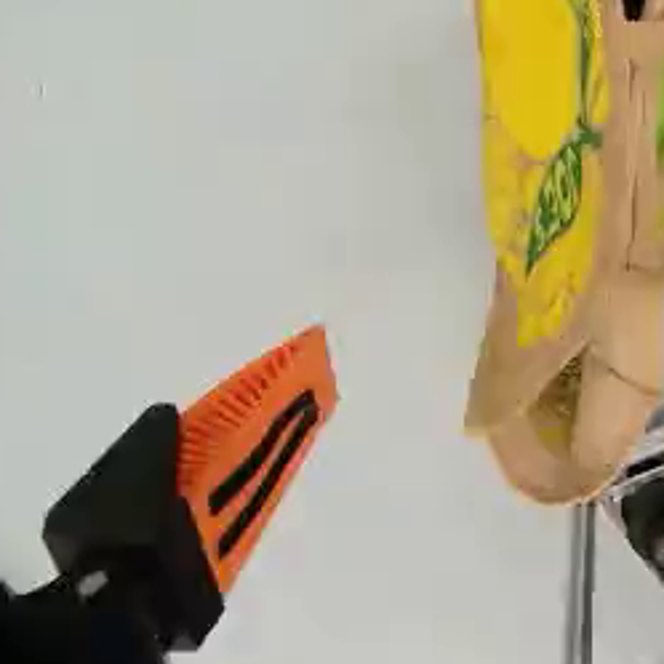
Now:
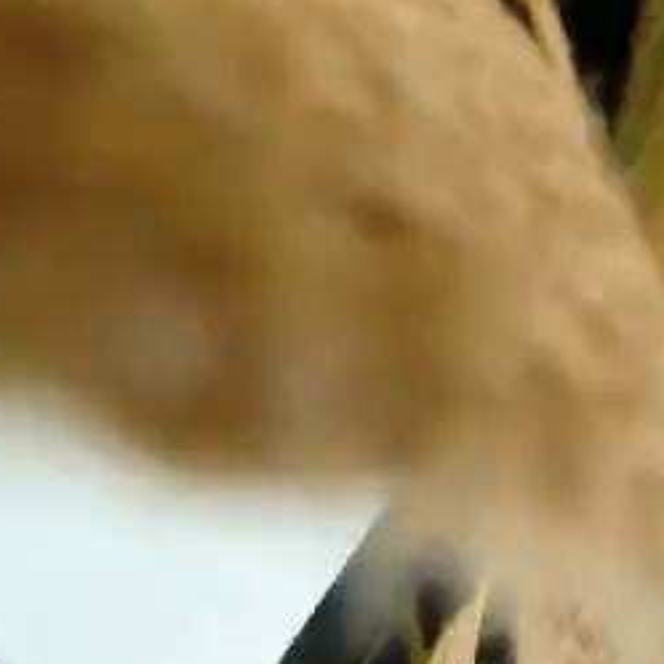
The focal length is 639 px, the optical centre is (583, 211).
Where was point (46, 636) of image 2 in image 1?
hidden
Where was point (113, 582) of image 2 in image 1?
hidden
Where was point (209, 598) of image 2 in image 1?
hidden
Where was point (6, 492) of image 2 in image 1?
[65, 401]
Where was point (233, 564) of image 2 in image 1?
hidden
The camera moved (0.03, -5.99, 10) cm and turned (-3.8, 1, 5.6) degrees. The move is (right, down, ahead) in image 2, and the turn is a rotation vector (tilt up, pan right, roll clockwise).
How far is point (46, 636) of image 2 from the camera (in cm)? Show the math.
Same point in image 1: hidden, so can't triangulate
Depth by eye ≈ 79.9 cm
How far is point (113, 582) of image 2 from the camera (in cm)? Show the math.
Same point in image 1: hidden, so can't triangulate
Depth by eye ≈ 74.6 cm
